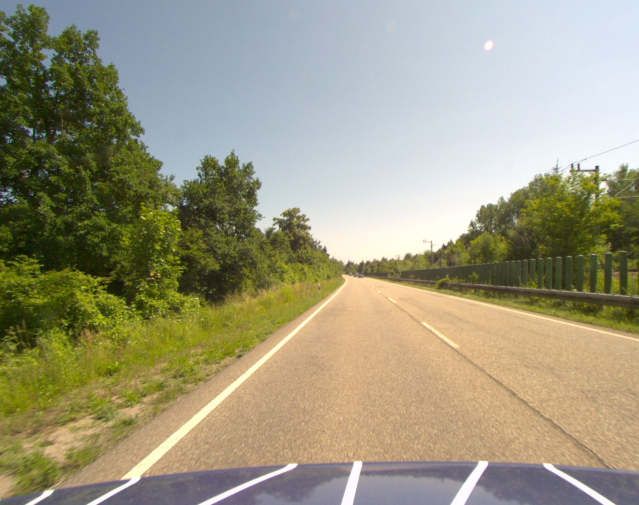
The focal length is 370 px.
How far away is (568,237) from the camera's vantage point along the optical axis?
17.3 meters

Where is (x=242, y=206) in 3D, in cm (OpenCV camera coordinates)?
(-755, -461, 3966)

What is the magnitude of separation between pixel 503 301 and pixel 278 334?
35.5ft

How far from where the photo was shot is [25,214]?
20.5 m

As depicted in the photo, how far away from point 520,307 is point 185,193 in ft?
104

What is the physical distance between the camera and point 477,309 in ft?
47.5

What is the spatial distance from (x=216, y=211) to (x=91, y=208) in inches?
701

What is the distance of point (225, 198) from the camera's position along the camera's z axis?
38244mm

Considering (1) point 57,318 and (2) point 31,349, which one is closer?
(2) point 31,349

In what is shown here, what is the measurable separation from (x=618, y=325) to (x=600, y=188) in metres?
12.4

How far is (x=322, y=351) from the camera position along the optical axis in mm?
8121

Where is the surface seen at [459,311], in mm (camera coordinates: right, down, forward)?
(5616, 2361, 14045)

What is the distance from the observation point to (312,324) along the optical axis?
1284 cm

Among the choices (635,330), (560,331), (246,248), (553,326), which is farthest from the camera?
(246,248)

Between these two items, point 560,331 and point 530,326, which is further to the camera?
point 530,326

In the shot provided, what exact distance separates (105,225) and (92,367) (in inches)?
623

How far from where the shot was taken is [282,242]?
66.6 meters

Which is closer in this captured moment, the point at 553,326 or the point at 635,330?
the point at 635,330

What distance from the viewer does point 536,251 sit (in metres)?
20.8

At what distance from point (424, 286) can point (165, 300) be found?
2858 centimetres

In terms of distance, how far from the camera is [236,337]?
10.9 metres

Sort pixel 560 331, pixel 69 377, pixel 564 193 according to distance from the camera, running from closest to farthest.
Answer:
1. pixel 69 377
2. pixel 560 331
3. pixel 564 193

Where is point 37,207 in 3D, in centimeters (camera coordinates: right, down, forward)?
(-1449, -224, 2135)
